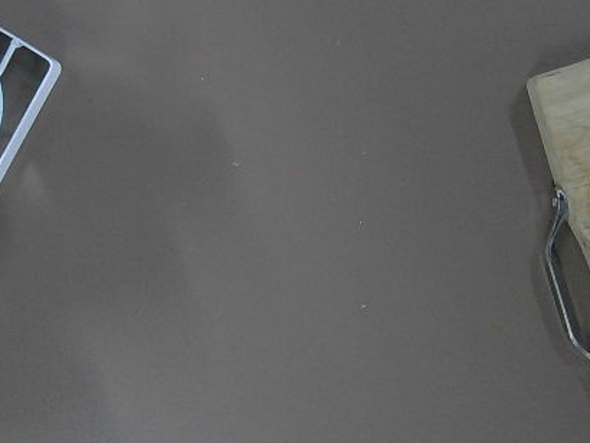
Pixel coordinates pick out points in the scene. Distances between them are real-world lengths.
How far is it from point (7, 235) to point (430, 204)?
0.25 m

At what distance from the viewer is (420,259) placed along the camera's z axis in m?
0.39

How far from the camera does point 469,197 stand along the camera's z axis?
0.39m

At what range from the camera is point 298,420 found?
400mm

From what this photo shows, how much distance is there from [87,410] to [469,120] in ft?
0.93

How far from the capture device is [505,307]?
1.285 ft

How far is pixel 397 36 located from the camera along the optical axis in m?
0.38

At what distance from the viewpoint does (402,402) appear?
0.40 meters

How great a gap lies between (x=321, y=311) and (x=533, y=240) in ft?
0.41

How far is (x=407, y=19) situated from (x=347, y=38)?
34mm

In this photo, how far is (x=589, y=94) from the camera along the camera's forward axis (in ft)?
1.19

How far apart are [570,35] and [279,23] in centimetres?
15.8

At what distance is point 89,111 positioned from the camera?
1.260 ft

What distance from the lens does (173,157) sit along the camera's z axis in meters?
0.39

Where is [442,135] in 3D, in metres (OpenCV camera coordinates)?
(0.082, -0.048, 0.383)

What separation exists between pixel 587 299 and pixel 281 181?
18.3 cm

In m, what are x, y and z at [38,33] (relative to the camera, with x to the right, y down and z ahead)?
(-0.150, -0.110, 0.380)

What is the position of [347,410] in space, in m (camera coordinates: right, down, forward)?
(0.030, 0.111, 0.399)

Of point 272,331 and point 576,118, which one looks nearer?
point 576,118

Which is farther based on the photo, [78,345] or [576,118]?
[78,345]
